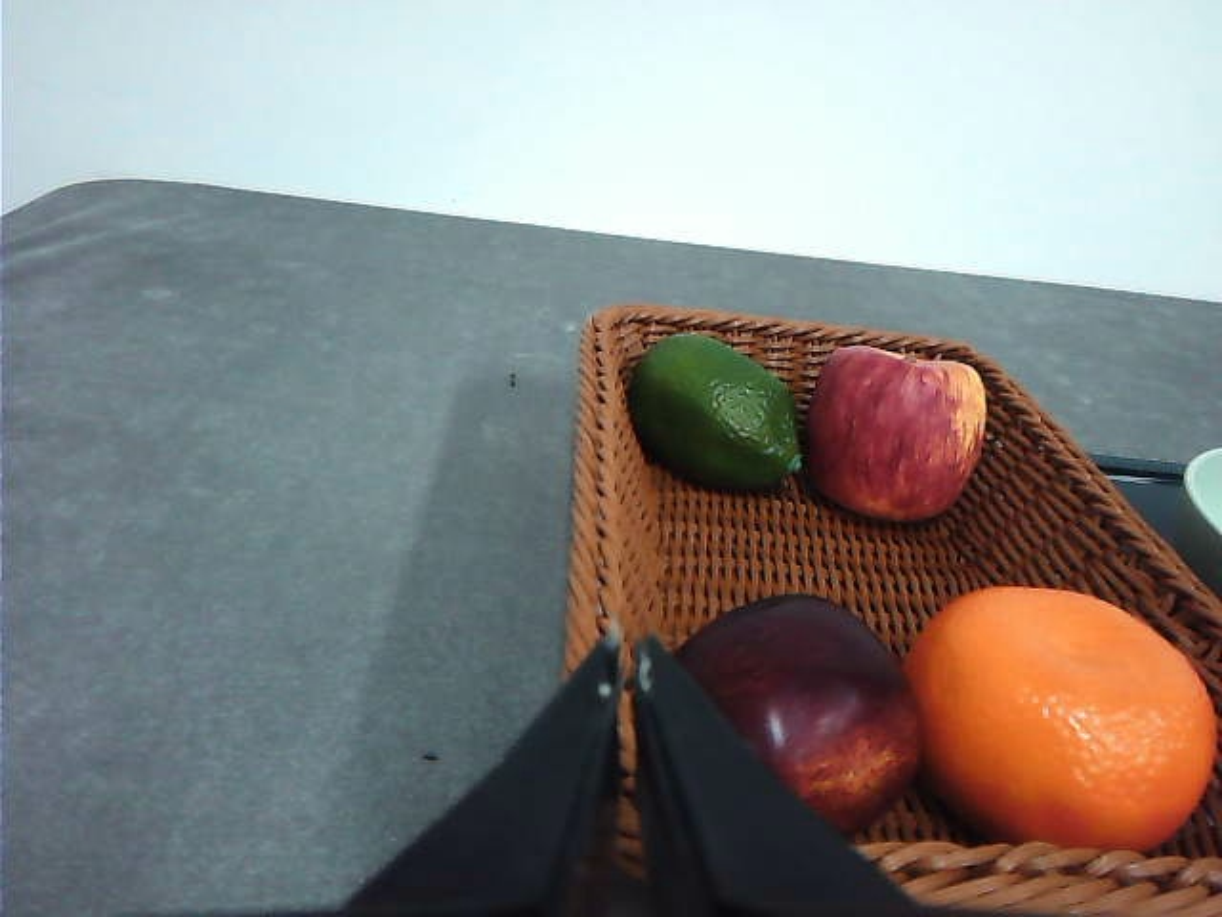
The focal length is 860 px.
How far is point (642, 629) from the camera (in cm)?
25.8
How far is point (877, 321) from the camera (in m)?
0.620
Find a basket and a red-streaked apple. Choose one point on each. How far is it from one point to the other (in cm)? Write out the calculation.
Basket: pixel (669, 553), depth ≈ 34.0 cm
Red-streaked apple: pixel (892, 419), depth ≈ 33.8 cm
Offset across the image ≈ 10.2 cm
Depth offset = 34.0 - 33.8 = 0.2 cm
Total distance = sqrt(offset across the image^2 + depth offset^2) = sqrt(10.2^2 + 0.2^2) = 10.2 cm
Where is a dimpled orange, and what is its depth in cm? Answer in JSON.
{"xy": [1066, 721], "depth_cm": 21.1}
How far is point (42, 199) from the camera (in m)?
0.613
